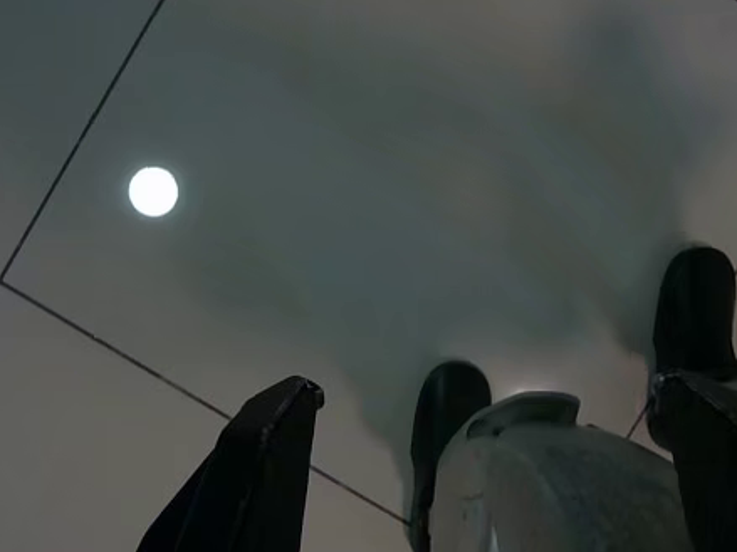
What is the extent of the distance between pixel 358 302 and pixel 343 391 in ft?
0.275

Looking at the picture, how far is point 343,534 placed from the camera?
63.7 cm

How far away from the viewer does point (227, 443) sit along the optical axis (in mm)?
86

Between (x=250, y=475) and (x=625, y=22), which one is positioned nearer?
(x=250, y=475)

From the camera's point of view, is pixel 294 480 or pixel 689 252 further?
pixel 689 252

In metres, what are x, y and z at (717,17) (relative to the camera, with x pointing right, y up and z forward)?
(0.317, 0.235, 0.597)

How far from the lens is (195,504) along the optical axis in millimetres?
78

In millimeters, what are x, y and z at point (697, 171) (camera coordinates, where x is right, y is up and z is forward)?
(307, 98, 610)

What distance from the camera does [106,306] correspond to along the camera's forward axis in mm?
629

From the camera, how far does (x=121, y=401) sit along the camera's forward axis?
2.070ft

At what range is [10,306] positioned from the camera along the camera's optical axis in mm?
626

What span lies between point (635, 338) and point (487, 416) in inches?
13.82

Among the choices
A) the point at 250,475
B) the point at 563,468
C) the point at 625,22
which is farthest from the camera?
the point at 625,22

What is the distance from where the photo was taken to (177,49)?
609mm

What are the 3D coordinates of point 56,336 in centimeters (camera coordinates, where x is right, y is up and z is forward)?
(-28.0, -5.5, 62.8)

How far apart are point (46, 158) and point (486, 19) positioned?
40.6cm

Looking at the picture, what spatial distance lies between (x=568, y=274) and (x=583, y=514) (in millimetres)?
478

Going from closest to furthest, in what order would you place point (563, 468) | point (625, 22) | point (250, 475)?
1. point (250, 475)
2. point (563, 468)
3. point (625, 22)

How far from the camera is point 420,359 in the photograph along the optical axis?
2.029ft

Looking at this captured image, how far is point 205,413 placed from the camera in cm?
63.0

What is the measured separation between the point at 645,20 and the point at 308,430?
23.98 inches

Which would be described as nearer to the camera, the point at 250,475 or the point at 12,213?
the point at 250,475

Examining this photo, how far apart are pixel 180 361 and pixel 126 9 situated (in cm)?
31.1
